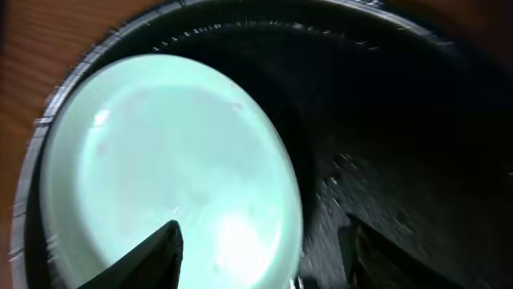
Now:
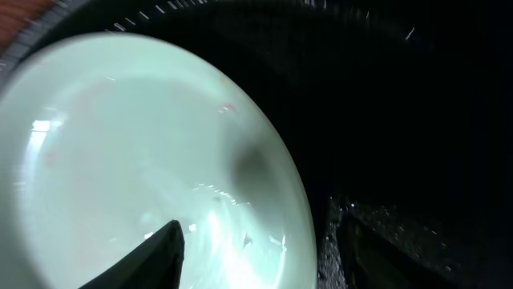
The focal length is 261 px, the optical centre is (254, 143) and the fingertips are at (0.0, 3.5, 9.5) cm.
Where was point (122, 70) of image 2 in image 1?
[158, 81]
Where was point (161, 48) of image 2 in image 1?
[188, 64]
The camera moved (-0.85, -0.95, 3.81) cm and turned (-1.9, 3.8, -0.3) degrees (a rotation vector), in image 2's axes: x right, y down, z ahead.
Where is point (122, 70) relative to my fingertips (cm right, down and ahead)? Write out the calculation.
In image 1: (158, 81)
Lens distortion: small, but the shift is too small to rely on once the turn is undone
Estimated depth ≈ 13.4 cm
Right of the camera = (x - centre x) × depth / focal length = (122 - 254) × 13.4 / 261 = -6.8 cm
Down from the camera = (y - centre y) × depth / focal length = (70 - 143) × 13.4 / 261 = -3.7 cm
Offset = (right, down, depth) - fingertips = (-6.8, -3.7, 13.4) - (0.0, 3.5, 9.5) = (-6.8, -7.2, 3.9) cm
If I closed now, would that point be between the fingertips? no
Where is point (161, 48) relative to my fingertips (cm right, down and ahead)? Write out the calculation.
In image 1: (188, 64)
Lens distortion: small
Without the rotation = (188, 64) rotated by (1.9, -3.8, 0.3) degrees = (169, 52)
Disparity in x = 169 - 161 = 8 px, too small to triangulate
Estimated depth ≈ 12.7 cm
Right of the camera = (x - centre x) × depth / focal length = (161 - 254) × 12.7 / 261 = -4.5 cm
Down from the camera = (y - centre y) × depth / focal length = (48 - 143) × 12.7 / 261 = -4.6 cm
Offset = (right, down, depth) - fingertips = (-4.5, -4.6, 12.7) - (0.0, 3.5, 9.5) = (-4.5, -8.1, 3.2) cm
If I closed now, would that point be between the fingertips? no
